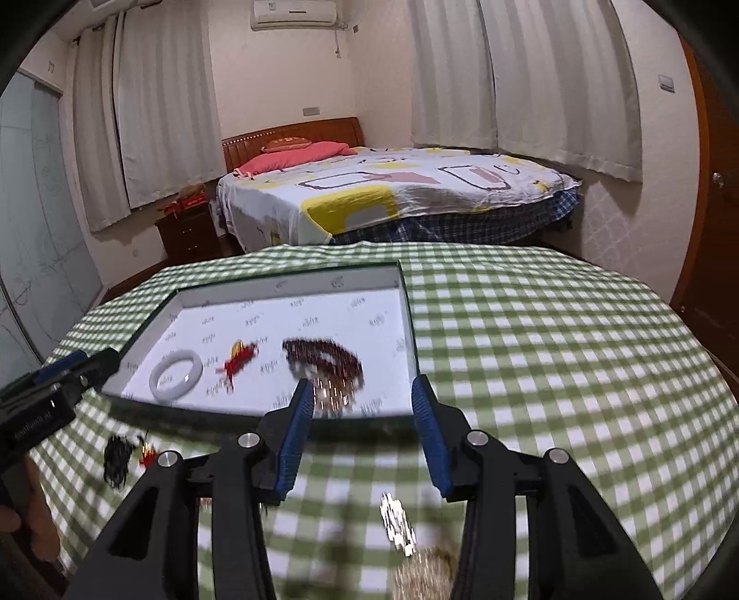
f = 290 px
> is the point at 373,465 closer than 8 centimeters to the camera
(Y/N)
N
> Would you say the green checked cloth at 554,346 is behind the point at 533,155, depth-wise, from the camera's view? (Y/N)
N
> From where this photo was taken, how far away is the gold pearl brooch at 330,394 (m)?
0.203 meters
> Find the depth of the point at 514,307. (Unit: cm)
27.8 centimeters
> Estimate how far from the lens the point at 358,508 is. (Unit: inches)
5.5 inches
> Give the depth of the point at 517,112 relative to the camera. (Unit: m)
1.057 meters
